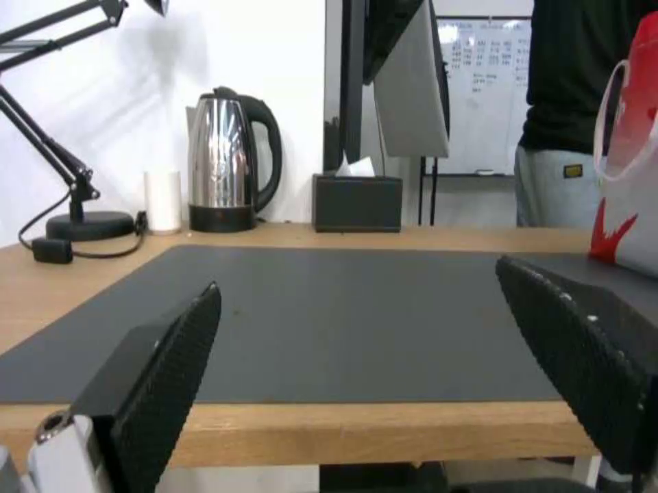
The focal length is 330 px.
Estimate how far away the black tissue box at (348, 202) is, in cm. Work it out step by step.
Actual size: about 20.5 cm
Endpoints: (312, 202), (402, 204)
Size in the image = sqrt((402 - 312)^2 + (204 - 202)^2) = 90 px
Depth = focal length * actual size / size in the image = 330 * 20.5 / 90 = 75.2 cm
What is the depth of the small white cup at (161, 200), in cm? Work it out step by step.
Actual size: about 6.8 cm
Endpoints: (145, 201), (181, 199)
Size in the image = sqrt((181 - 145)^2 + (201 - 199)^2) = 36 px
Depth = focal length * actual size / size in the image = 330 * 6.8 / 36 = 62.3 cm
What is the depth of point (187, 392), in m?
0.092
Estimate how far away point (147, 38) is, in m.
0.766
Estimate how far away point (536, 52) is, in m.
1.121
